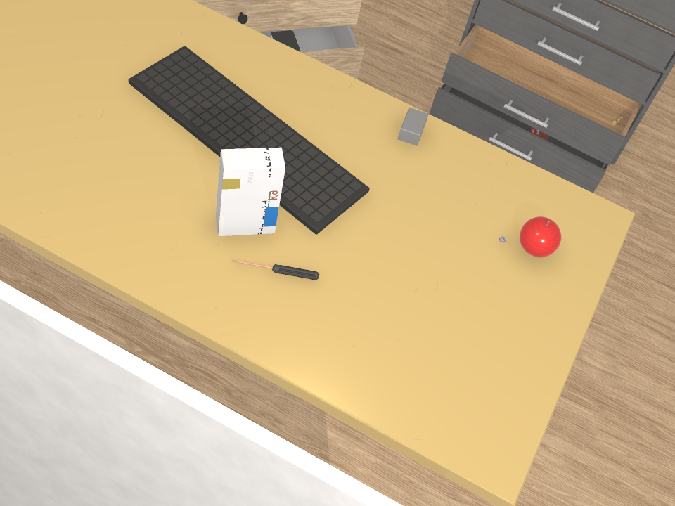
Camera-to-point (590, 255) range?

about 1.51m

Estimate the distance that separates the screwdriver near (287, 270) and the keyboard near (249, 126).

about 0.29m

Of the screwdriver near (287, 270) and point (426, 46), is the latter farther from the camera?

yep

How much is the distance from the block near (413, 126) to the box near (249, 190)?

about 0.37m

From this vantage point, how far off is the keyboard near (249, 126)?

about 1.54m

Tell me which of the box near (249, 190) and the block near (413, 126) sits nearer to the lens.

the box

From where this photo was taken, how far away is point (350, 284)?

about 1.41m

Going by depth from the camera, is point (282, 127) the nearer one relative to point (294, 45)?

yep

